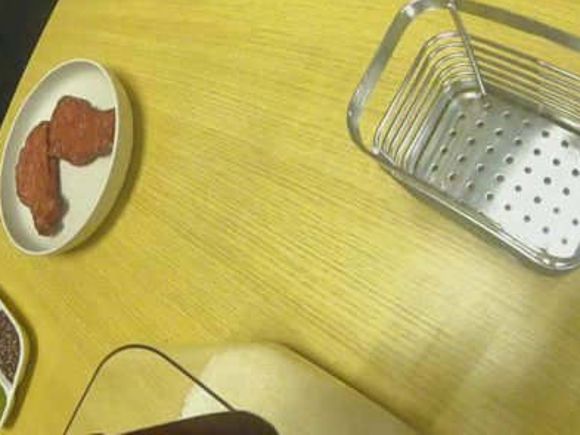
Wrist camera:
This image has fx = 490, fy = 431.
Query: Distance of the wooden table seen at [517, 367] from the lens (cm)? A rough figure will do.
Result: approx. 21 centimetres
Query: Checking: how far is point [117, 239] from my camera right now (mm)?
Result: approx. 368 millimetres
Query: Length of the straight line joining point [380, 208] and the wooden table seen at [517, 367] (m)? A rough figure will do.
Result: approx. 0.12 metres
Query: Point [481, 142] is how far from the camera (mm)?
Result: approx. 231 millimetres
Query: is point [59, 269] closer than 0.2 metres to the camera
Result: no
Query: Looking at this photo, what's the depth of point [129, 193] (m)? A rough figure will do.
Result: approx. 0.37 metres
